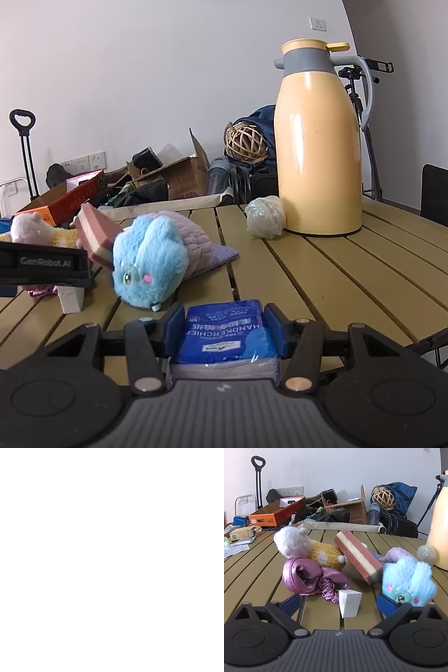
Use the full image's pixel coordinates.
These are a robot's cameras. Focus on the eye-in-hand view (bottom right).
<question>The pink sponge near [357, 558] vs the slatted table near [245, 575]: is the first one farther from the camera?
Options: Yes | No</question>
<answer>No</answer>
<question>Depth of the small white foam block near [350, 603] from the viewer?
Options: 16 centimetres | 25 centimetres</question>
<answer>16 centimetres</answer>
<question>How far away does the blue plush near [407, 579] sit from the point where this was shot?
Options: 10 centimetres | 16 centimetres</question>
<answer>16 centimetres</answer>
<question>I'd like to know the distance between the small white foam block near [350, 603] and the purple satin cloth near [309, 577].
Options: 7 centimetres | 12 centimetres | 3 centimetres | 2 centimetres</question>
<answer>7 centimetres</answer>
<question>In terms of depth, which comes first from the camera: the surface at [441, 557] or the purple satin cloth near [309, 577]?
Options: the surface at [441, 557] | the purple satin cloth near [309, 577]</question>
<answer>the purple satin cloth near [309, 577]</answer>
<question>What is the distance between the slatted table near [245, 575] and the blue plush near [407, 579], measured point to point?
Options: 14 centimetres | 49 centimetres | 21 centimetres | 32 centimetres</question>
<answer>32 centimetres</answer>
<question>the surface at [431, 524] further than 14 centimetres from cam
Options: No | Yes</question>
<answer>Yes</answer>
